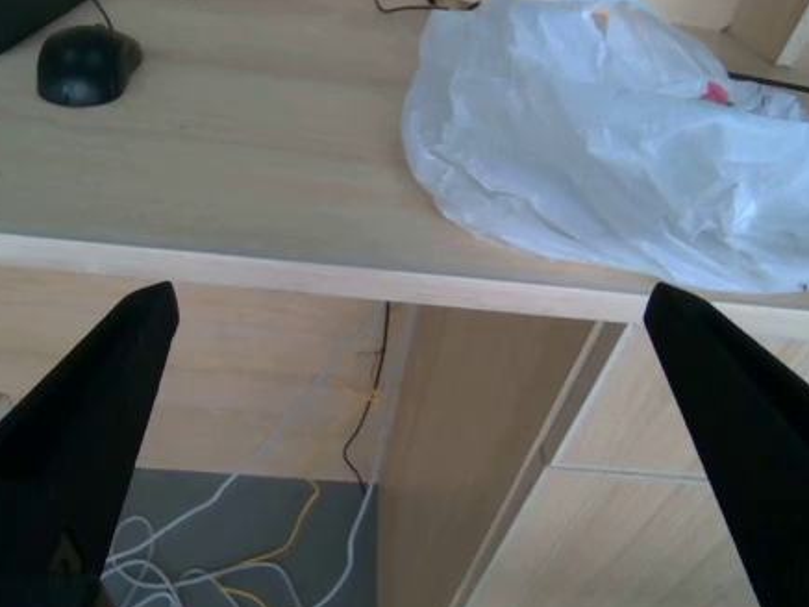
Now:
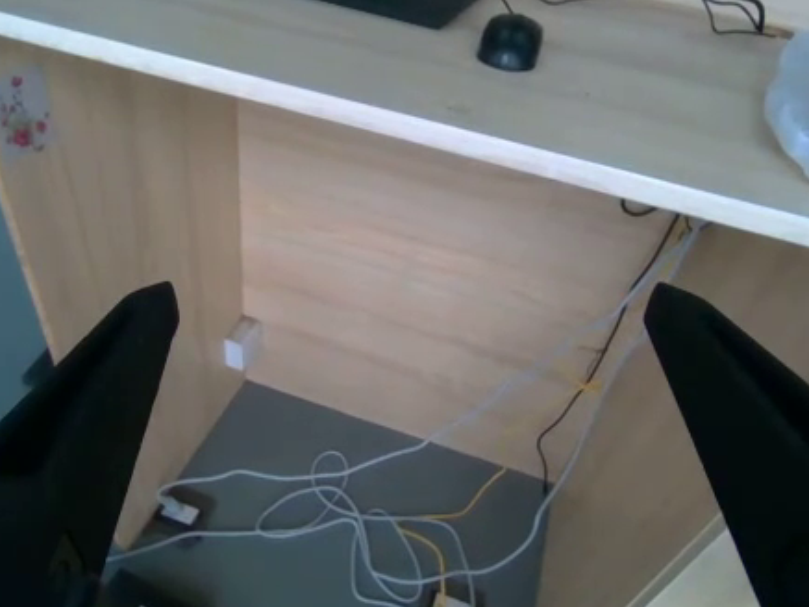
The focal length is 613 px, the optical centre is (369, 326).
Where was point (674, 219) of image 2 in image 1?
hidden
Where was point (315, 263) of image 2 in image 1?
[42, 321]
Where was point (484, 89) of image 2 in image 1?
[25, 145]
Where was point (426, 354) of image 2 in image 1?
[205, 390]
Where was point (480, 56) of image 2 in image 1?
[39, 90]
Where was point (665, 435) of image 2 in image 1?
[436, 451]
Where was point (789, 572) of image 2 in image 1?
on the gripper
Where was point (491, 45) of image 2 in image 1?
[52, 73]
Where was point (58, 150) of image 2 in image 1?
out of view
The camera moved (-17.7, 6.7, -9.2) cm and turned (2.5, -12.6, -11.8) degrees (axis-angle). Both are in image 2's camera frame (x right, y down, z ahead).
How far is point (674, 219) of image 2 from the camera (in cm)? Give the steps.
Match in image 1: hidden, so can't triangulate
Depth by eye ≈ 86.1 cm
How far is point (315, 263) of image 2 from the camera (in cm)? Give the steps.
Match in image 1: (42, 321)
Lens distortion: small
With the camera's turn undone = (42, 321) rotated by (-2.5, 12.6, 11.8) degrees = (203, 299)
Shift in x = 203 - 315 = -112 px
Pixels from centre = 203 - 369 = -166 px
Depth = (focal length * move right - pixels from centre * move ahead) / shift = (613 * (-17.7) - (-166) * (-9.2)) / (-112) = (-10850.1 - 1527.2) / (-112) = -12377.3 / (-112) = 110.5 cm
